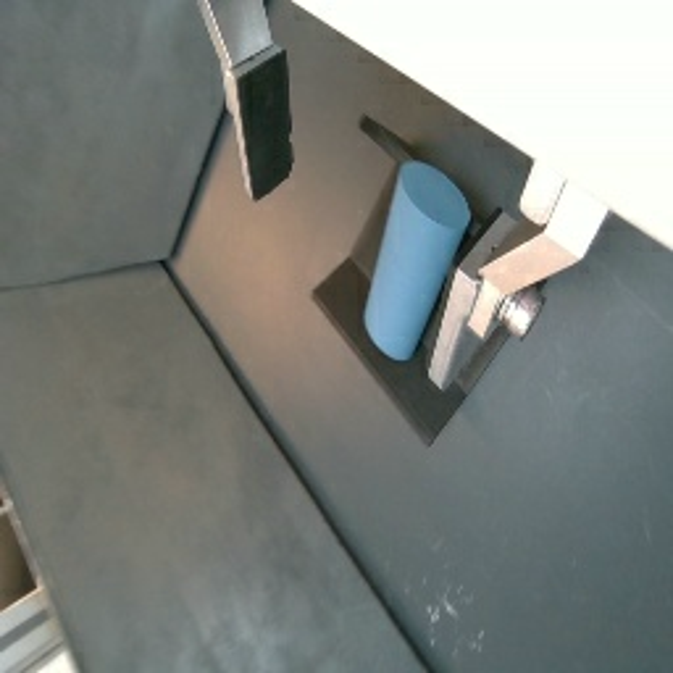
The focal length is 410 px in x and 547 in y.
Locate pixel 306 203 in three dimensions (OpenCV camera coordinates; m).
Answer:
(-0.019, -0.085, 0.351)

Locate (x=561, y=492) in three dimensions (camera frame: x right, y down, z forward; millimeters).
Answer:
(153, 78, 268)

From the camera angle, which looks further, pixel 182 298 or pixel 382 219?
pixel 182 298

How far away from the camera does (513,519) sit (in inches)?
11.23

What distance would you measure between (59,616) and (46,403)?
14.7cm

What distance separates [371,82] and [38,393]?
0.38 m

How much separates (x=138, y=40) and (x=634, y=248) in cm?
39.3

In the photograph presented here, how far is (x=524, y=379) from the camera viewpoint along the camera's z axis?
0.27m

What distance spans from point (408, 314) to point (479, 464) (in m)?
0.11

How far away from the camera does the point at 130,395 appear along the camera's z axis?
1.305 feet

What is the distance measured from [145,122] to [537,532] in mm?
414

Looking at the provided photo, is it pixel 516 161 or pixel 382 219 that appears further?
pixel 382 219

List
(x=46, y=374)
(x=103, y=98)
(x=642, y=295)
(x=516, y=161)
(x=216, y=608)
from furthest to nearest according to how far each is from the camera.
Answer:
(x=46, y=374)
(x=103, y=98)
(x=216, y=608)
(x=516, y=161)
(x=642, y=295)

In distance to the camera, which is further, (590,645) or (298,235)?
(298,235)

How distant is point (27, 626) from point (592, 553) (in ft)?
1.51

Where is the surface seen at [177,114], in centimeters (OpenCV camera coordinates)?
(-14.1, -15.5, 38.0)

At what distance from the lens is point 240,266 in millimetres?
396

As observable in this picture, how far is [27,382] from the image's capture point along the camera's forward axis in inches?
15.82

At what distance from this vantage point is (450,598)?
31.5 centimetres

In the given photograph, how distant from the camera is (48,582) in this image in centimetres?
34.3

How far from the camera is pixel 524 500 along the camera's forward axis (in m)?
0.28

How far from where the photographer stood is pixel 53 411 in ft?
1.29

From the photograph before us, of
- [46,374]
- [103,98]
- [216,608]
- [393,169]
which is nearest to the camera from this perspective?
[393,169]
